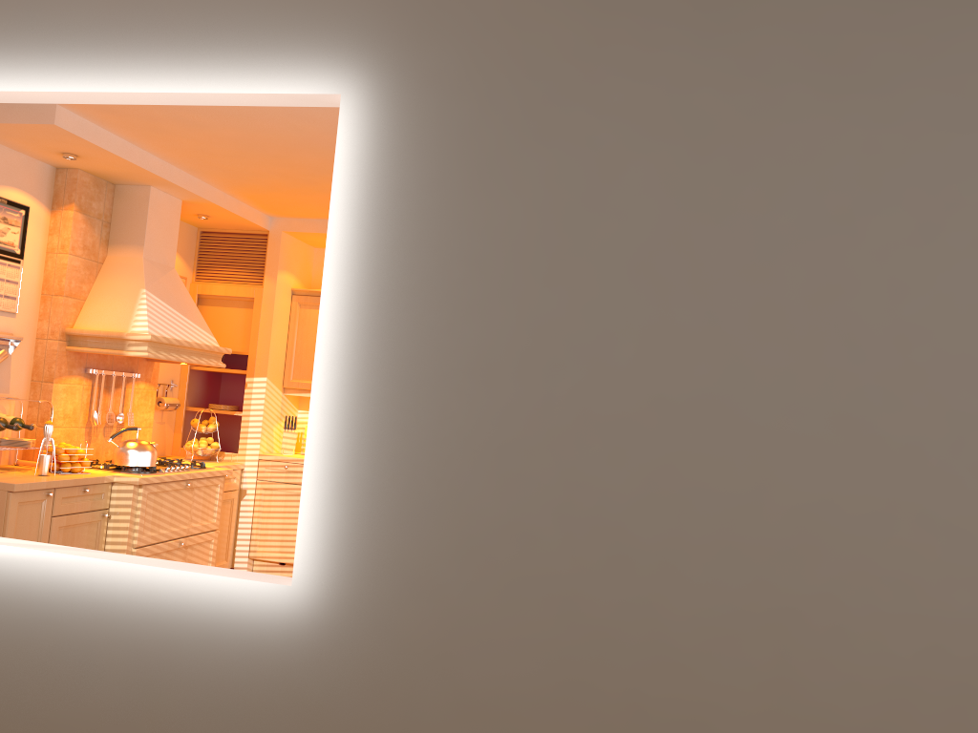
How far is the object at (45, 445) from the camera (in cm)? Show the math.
Endpoints: (45, 422), (45, 475)
Real size ≈ 27.4 cm
Size in the image = 475 − 422 = 53 px
Focal length ≈ 850 px
Distance from the camera = focal length × real size / size in the image = 850 × 27.4 / 53 = 439.4 cm
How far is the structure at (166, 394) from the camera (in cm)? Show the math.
Endpoints: (170, 381), (170, 410)
Real size ≈ 20.9 cm
Size in the image = 410 − 381 = 29 px
Distance from the camera = focal length × real size / size in the image = 850 × 20.9 / 29 = 612.6 cm
